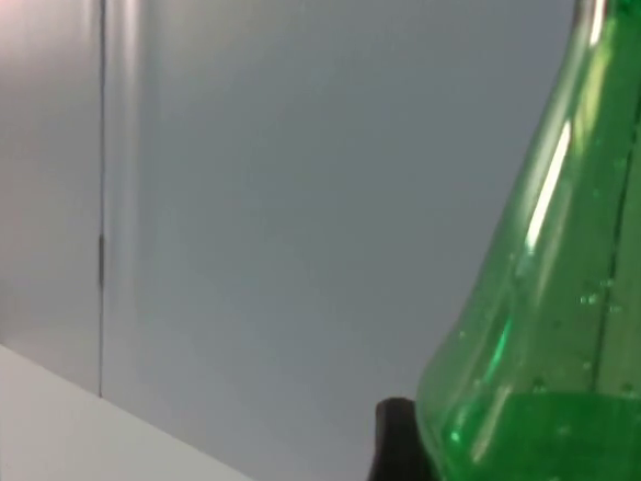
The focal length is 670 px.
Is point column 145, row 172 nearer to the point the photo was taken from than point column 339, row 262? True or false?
false
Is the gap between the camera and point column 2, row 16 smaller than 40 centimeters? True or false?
false
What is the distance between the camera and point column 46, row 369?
63 centimeters
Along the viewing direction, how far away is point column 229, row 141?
44 centimeters
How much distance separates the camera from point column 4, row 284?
66 centimeters
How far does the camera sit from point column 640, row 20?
28 centimeters
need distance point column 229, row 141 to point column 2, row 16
32 centimeters
